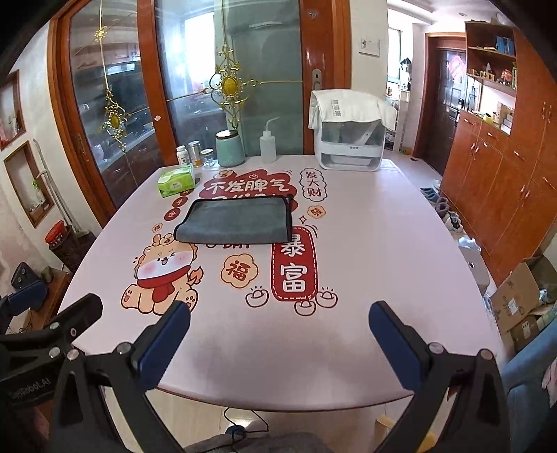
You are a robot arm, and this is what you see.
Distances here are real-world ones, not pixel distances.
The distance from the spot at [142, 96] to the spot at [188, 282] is 98.5 cm.
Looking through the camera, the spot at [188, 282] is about 42.9 cm away.
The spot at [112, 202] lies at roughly 114.0 cm from the camera.
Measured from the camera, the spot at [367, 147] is 66.9 cm away.
